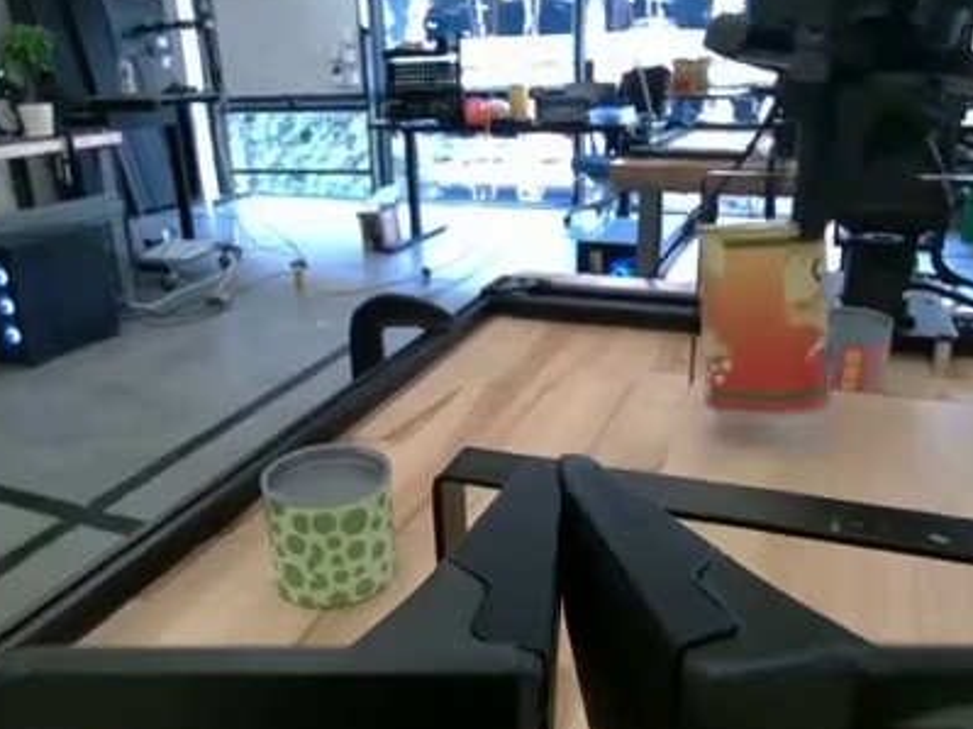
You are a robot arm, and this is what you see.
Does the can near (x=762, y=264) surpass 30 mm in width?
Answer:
yes
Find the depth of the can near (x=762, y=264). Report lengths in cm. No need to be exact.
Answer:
40 cm
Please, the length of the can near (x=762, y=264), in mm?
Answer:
102 mm
